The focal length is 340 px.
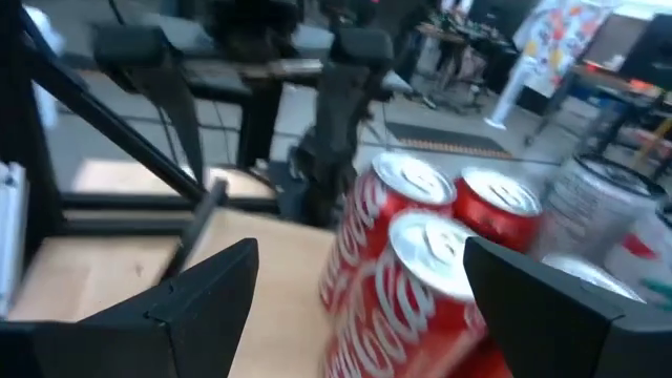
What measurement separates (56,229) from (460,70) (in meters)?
4.665

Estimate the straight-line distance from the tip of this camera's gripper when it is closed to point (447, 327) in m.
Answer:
0.050

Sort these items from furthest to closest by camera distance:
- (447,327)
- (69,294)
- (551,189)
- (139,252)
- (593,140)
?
(593,140), (139,252), (69,294), (551,189), (447,327)

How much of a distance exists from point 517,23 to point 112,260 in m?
4.862

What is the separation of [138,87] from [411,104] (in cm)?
422.3

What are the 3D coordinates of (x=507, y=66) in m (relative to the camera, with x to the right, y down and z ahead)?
(2.194, -1.564, 4.260)

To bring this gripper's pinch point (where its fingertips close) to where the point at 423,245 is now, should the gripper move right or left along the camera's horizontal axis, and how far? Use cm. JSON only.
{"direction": "right", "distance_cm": 2.7}

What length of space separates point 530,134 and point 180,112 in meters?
4.822

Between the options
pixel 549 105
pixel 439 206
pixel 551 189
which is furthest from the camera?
pixel 549 105

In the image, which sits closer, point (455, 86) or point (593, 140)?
point (593, 140)

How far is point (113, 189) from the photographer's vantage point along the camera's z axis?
0.512 m

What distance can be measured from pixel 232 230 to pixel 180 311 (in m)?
0.254

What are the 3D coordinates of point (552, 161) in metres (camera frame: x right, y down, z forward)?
(2.405, -0.321, 3.704)

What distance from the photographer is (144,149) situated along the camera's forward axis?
0.386m

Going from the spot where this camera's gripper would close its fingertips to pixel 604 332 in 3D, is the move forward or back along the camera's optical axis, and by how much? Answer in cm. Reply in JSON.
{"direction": "back", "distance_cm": 5.1}

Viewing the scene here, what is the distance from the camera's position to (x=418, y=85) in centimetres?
448.3

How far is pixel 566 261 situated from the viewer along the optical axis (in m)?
0.178

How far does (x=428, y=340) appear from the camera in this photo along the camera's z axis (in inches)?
5.18

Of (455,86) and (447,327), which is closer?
(447,327)

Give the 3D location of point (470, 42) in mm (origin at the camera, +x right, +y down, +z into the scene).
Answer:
(1681, -1818, 4146)

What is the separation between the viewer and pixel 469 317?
127mm

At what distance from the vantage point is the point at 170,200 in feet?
1.634

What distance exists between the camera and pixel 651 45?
7.615 feet

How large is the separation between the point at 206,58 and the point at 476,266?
20.7 cm

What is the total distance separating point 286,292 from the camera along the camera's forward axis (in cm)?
26.8

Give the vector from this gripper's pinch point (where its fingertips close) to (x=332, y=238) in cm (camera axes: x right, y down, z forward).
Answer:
(-1.2, 2.9, 22.7)

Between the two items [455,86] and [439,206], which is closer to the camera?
[439,206]
